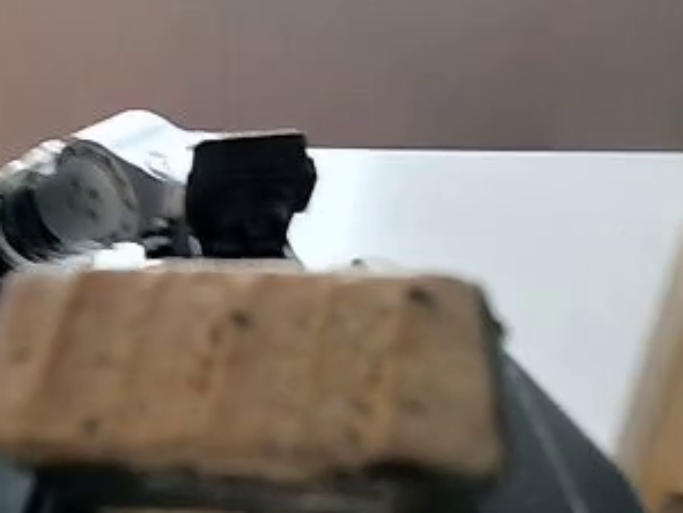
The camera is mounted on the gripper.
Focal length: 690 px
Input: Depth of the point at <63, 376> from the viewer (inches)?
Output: 2.3 inches
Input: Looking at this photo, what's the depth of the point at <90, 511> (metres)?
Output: 0.068 metres
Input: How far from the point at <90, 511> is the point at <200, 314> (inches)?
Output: 1.0 inches
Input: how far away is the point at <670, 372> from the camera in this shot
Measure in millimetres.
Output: 231 millimetres
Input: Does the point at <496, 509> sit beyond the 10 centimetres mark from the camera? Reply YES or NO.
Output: NO
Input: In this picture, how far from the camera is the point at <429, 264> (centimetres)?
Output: 64.6 centimetres
